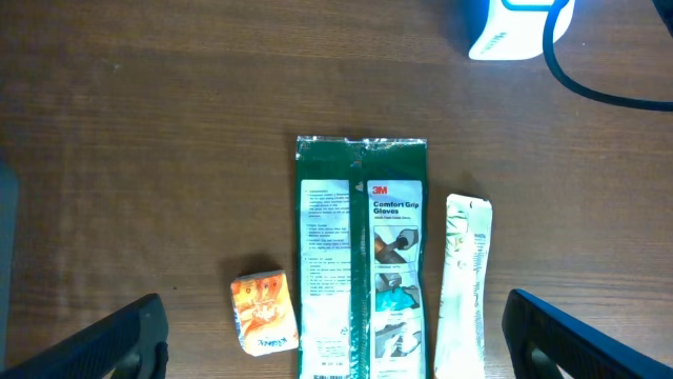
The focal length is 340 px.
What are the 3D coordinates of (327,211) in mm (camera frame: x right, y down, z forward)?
(-11, 22, 355)

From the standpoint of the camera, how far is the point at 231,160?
1.180ft

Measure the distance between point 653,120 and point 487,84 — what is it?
0.716ft

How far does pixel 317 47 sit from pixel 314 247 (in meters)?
0.217

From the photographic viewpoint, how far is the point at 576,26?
0.411m

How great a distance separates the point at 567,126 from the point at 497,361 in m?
0.284

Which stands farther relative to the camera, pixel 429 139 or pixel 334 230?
pixel 429 139

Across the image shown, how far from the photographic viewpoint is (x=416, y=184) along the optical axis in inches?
14.55

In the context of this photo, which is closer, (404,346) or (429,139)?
(404,346)

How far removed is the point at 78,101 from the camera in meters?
0.346

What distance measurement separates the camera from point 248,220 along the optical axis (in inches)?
14.09

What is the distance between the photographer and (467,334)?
34.3cm

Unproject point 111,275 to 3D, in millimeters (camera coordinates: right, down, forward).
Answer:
(-227, 85, 340)

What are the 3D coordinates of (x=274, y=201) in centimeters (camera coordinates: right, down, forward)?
(-6.6, 1.2, 36.2)

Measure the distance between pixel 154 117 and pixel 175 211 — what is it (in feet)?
0.329

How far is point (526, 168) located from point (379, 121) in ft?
0.594

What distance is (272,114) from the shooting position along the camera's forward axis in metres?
0.367

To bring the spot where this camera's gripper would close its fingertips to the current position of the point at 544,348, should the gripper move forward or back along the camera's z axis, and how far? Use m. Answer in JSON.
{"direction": "back", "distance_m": 0.018}

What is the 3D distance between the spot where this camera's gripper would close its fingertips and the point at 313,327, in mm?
269

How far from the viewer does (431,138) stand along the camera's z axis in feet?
1.261

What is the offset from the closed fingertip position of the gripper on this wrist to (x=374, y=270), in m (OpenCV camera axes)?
(0.039, 0.047, 0.252)

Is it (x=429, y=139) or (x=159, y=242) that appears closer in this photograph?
(x=159, y=242)

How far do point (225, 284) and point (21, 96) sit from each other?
27.9cm

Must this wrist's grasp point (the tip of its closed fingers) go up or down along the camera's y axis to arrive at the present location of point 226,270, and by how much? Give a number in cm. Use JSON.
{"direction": "down", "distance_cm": 4.9}

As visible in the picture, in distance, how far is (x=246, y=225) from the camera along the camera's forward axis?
0.357 m
